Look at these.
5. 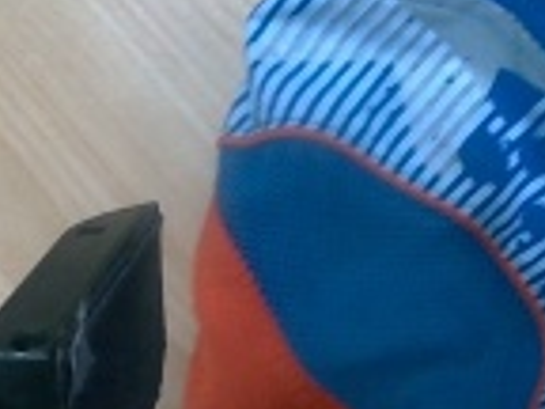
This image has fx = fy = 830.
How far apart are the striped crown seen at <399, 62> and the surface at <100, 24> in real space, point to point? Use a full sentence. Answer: In the real scene, the striped crown seen at <399, 62> and the surface at <100, 24> are separated by 9.3 cm, point to point.
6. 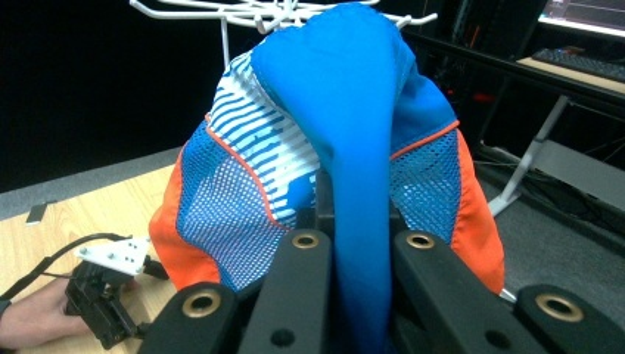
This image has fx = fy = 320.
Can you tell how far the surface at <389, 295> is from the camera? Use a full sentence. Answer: The surface at <389, 295> has a depth from the camera of 7.5 cm.
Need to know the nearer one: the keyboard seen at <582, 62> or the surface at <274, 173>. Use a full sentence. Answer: In the depth comparison of the keyboard seen at <582, 62> and the surface at <274, 173>, the closer one is the surface at <274, 173>.
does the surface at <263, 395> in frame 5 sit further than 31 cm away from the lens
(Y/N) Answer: N
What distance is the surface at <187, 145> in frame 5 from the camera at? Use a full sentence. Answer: The range from the camera to the surface at <187, 145> in frame 5 is 22.2 cm.
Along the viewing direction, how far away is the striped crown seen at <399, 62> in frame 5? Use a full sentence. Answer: The striped crown seen at <399, 62> in frame 5 lies at roughly 18.2 cm from the camera.
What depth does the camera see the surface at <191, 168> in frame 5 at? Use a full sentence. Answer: The camera is separated from the surface at <191, 168> in frame 5 by 22.0 cm.
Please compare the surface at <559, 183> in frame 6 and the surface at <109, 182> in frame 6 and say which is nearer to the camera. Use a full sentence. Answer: Comparing how far the surface at <559, 183> in frame 6 and the surface at <109, 182> in frame 6 are from the camera, the nearer is the surface at <109, 182> in frame 6.
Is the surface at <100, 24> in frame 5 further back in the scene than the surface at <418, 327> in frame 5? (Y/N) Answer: Y
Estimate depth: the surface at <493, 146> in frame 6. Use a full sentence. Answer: Looking through the camera, the surface at <493, 146> in frame 6 is about 219.2 cm away.
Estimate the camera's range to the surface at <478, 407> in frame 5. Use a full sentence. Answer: The surface at <478, 407> in frame 5 lies at roughly 16.4 cm from the camera.
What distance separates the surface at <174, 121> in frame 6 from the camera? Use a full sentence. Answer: The range from the camera to the surface at <174, 121> in frame 6 is 167.3 cm.
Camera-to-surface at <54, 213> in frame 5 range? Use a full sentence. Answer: Judging by eye, the surface at <54, 213> in frame 5 is 21.1 cm from the camera.
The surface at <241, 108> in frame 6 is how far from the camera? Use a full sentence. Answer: In camera coordinates, the surface at <241, 108> in frame 6 has a depth of 12.9 cm.
